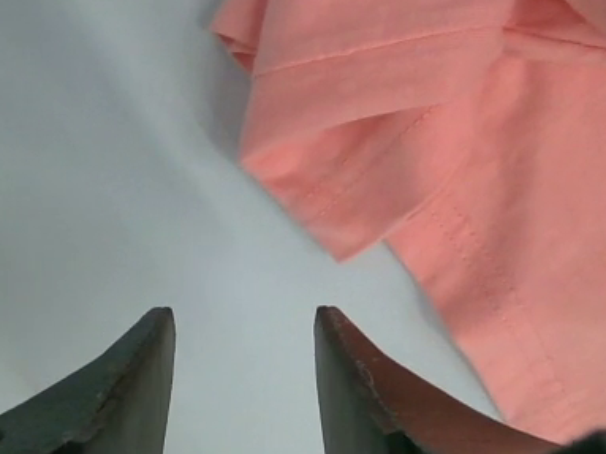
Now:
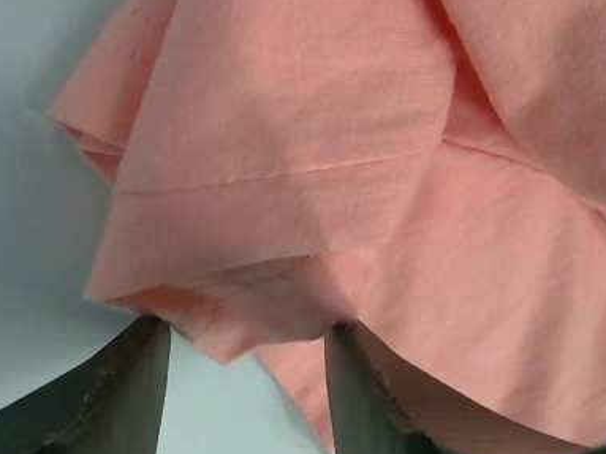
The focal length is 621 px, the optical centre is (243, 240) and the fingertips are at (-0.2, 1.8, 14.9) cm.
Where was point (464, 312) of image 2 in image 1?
[604, 223]
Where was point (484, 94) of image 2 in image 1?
out of view
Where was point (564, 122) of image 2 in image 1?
out of view
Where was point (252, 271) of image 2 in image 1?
[356, 146]
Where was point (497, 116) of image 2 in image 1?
[565, 0]
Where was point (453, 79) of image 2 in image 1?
out of view
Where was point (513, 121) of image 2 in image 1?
out of view
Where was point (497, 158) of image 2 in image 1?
[594, 50]
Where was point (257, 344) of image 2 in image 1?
[380, 230]
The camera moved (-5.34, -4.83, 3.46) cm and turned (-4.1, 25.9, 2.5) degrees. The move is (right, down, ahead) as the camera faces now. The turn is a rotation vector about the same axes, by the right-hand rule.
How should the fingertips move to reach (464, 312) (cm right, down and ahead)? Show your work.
In image 1: (604, 223)
Lens distortion: small
With the camera's turn undone = (604, 223) rotated by (4.1, -25.9, -2.5) degrees = (288, 175)
Disparity in x = 288 - 464 = -176 px
Pixels from centre = 288 - 243 = 45 px
Depth = (focal length × move right - pixels from centre × move ahead) / disparity = (621 × (-5.34) - 45 × 3.46) / (-176) = (-3316.14 - 155.7) / (-176) = -3471.84 / (-176) = 19.7 cm
Right of the camera = (x - centre x) × depth / focal length = (464 - 243) × 19.7 / 621 = 7.0 cm
Down from the camera = (y - centre y) × depth / focal length = (312 - 240) × 19.7 / 621 = 2.3 cm
Offset = (right, down, depth) - fingertips = (7.0, 2.3, 19.7) - (-0.2, 1.8, 14.9) = (7.2, 0.5, 4.8) cm
Between the fingers? no
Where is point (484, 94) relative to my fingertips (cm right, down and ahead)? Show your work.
In image 1: out of view, so can't triangulate
Depth by eye ≈ 14.4 cm
Right of the camera = (x - centre x) × depth / focal length = (484 - 243) × 14.4 / 621 = 5.6 cm
Down from the camera = (y - centre y) × depth / focal length = (94 - 240) × 14.4 / 621 = -3.4 cm
Offset = (right, down, depth) - fingertips = (5.6, -3.4, 14.4) - (-0.2, 1.8, 14.9) = (5.8, -5.2, -0.5) cm
Between the fingers? no
